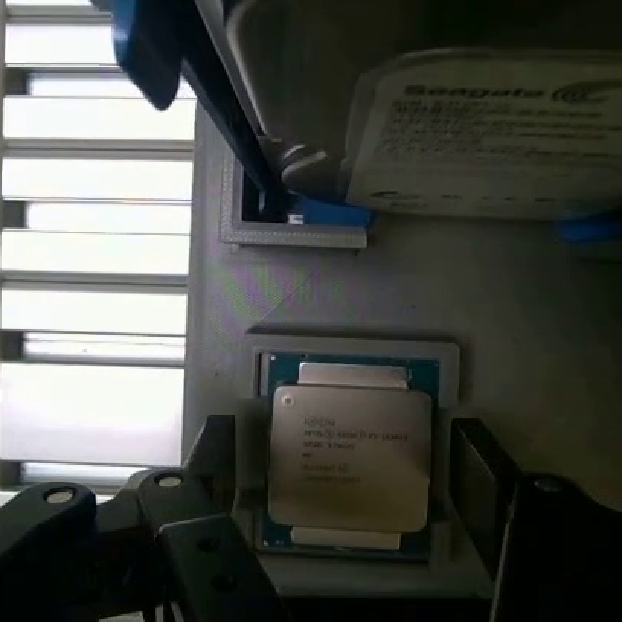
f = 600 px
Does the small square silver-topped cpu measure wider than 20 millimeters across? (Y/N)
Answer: Y
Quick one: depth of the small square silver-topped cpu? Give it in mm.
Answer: 156
